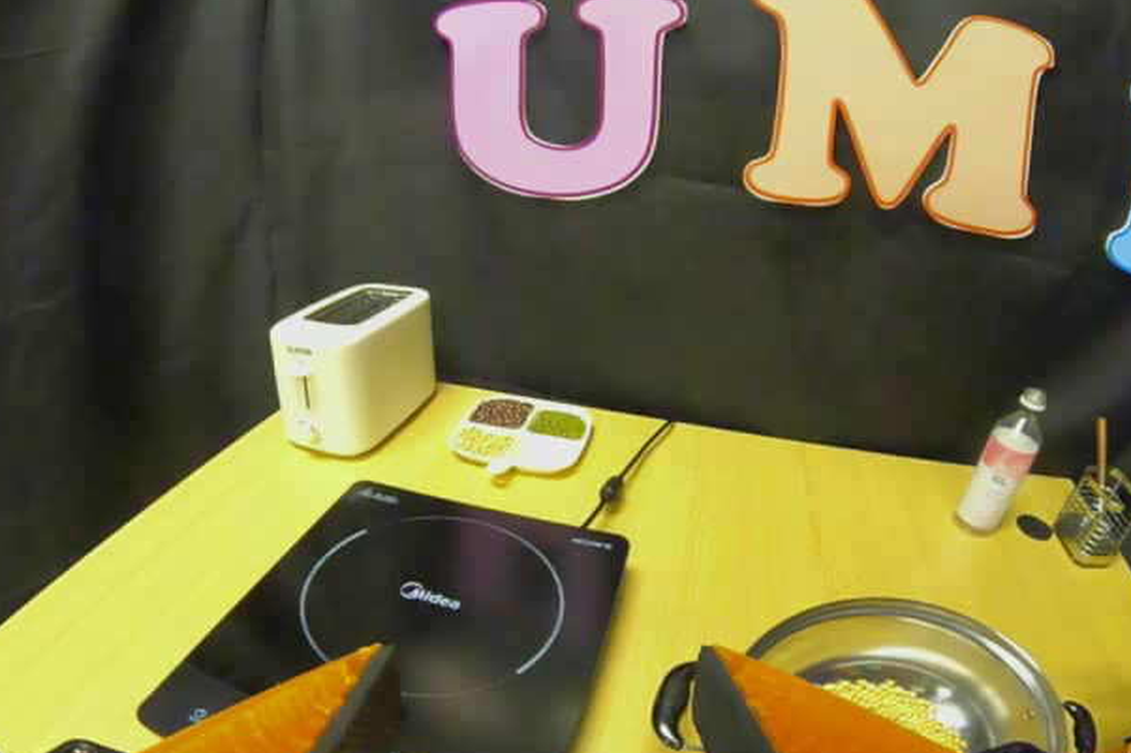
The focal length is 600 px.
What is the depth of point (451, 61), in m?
0.606
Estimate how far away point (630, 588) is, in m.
0.486
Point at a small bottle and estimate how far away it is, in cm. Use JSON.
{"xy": [1013, 444], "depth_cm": 48.2}
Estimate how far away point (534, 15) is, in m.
0.546
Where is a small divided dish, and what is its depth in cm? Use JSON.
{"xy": [521, 434], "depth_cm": 69.6}
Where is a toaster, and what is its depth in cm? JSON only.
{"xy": [354, 340], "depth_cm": 59.5}
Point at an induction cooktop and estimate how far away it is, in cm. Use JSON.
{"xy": [429, 575], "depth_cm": 42.8}
